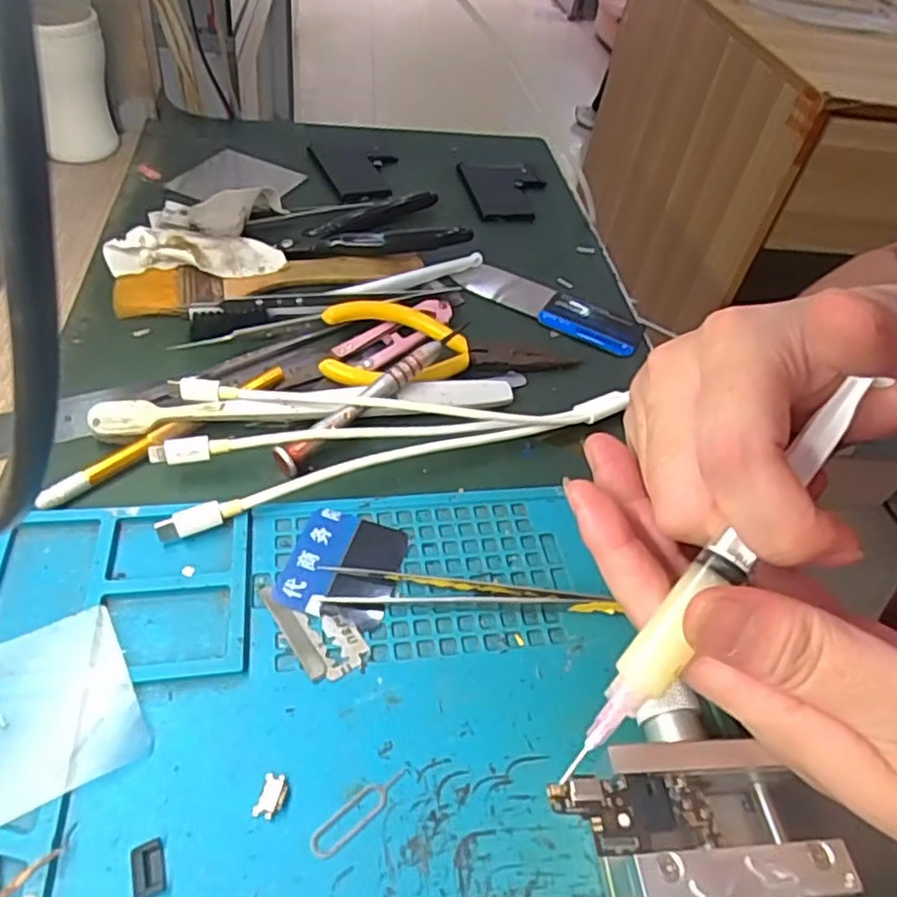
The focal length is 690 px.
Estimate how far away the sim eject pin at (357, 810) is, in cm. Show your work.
Edge pixels: (315, 858), (405, 771)
True size parallel to the image plane ≈ 3.6 cm
Size in pixels = √((405 - 315)² + (858 - 771)²) = 125 px
Depth = focal length · true size / size in pixels = 690 · 3.6 / 125 = 19.9 cm
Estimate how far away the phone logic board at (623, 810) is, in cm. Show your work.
Edge pixels: (551, 807), (705, 796)
True size parallel to the image plane ≈ 4.1 cm
Size in pixels = √((705 - 551)² + (807 - 796)²) = 154 px
Depth = focal length · true size / size in pixels = 690 · 4.1 / 154 = 18.4 cm
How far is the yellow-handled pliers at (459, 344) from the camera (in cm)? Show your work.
Edge pixels: (319, 362), (578, 364)
True size parallel to the image plane ≈ 12.9 cm
Size in pixels = √((578 - 319)² + (364 - 362)²) = 259 px
Depth = focal length · true size / size in pixels = 690 · 12.9 / 259 = 34.4 cm
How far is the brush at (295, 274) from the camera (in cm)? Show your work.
Edge pixels: (111, 290), (413, 268)
True size parallel to the image plane ≈ 16.3 cm
Size in pixels = √((413 - 111)² + (290 - 268)²) = 303 px
Depth = focal length · true size / size in pixels = 690 · 16.3 / 303 = 37.1 cm
